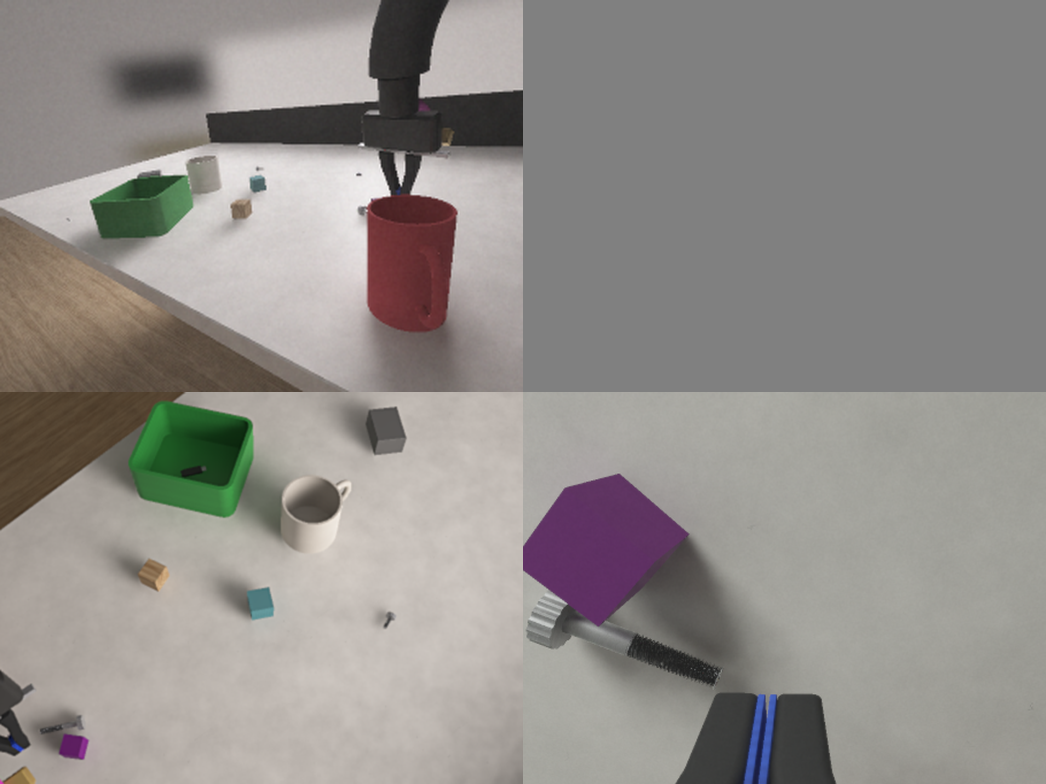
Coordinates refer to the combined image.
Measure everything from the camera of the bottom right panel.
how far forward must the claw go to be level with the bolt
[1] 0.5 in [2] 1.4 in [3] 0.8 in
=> 2
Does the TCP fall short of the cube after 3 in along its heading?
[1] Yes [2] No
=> 2
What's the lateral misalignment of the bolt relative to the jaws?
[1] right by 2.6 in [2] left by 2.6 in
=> 2
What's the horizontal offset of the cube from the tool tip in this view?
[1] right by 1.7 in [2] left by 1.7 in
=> 2
